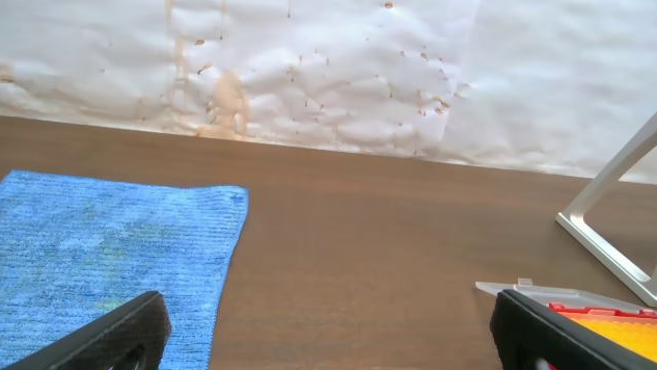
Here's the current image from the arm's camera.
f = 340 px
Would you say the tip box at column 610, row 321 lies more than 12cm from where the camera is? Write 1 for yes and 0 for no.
1
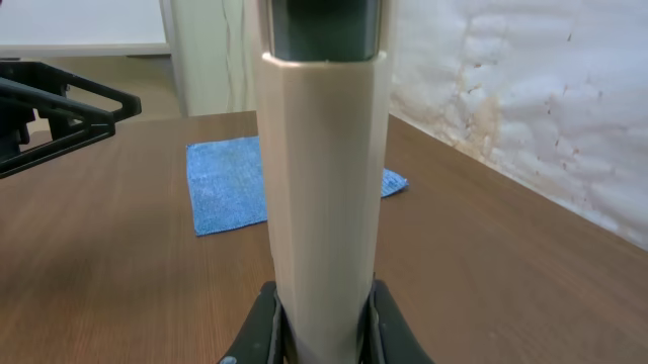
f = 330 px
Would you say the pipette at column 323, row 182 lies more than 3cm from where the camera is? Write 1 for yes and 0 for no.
1
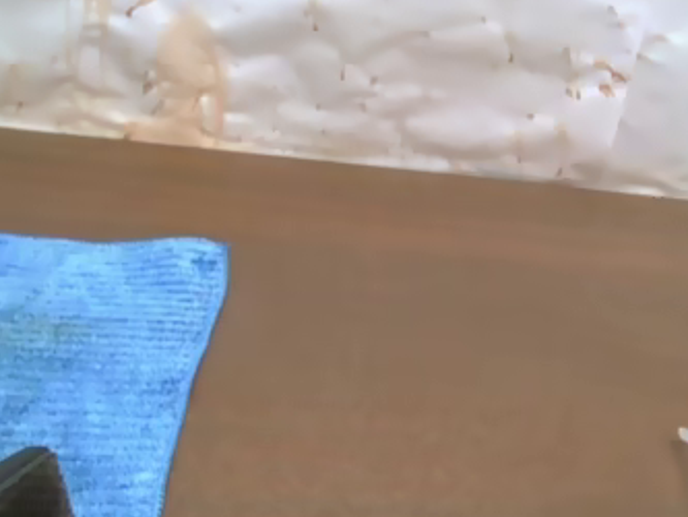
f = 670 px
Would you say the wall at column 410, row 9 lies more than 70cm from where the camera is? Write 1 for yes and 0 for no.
0
